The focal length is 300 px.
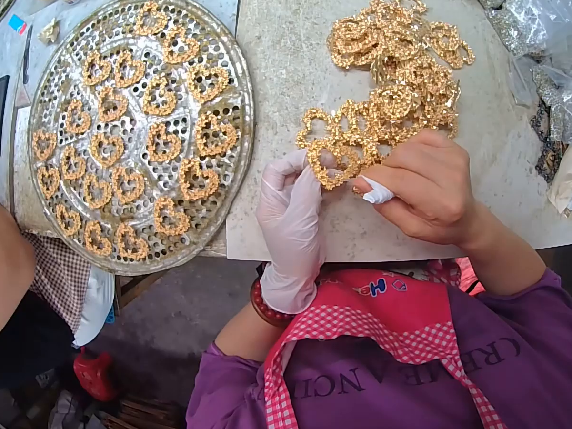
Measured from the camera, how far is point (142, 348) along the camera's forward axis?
1.218 meters

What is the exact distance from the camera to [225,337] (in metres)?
0.384

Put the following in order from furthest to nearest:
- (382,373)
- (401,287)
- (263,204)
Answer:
1. (401,287)
2. (263,204)
3. (382,373)

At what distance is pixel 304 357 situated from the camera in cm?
26.4

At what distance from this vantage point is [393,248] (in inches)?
12.95

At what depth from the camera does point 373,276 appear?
1.116 ft

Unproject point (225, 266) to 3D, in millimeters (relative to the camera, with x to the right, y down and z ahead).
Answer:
(-245, 211, 1162)

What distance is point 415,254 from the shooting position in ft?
1.079

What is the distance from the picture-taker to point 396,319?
0.271 meters

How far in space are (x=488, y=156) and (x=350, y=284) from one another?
24.4 centimetres

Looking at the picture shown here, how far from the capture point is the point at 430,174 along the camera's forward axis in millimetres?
192

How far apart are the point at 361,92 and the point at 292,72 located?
81 millimetres

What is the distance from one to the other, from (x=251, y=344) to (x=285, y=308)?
0.326ft

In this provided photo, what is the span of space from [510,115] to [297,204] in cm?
31.9

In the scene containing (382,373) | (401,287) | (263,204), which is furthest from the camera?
(401,287)

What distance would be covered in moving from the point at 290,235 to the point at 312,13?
0.257 metres

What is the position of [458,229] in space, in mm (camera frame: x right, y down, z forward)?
(138, 14, 207)

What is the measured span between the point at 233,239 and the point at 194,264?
892 millimetres

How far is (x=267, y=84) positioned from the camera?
0.303m

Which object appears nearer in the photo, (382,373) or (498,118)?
(382,373)

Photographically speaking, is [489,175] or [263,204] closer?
[263,204]

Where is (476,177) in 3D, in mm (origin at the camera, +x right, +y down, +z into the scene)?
(240, -42, 312)
